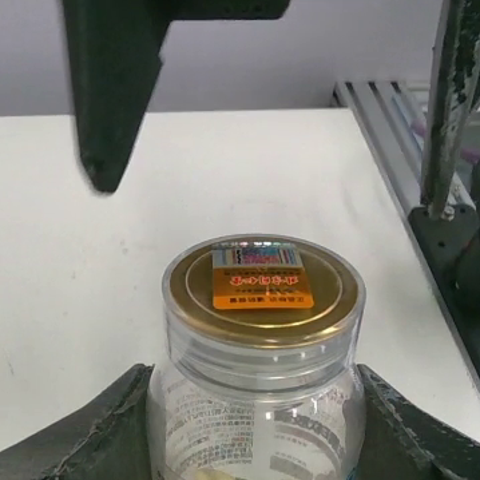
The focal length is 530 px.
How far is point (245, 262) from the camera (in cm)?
10.3
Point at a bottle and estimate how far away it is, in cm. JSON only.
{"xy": [254, 403], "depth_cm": 9.6}
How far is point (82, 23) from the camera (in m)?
0.120
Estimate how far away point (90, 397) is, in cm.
36.9
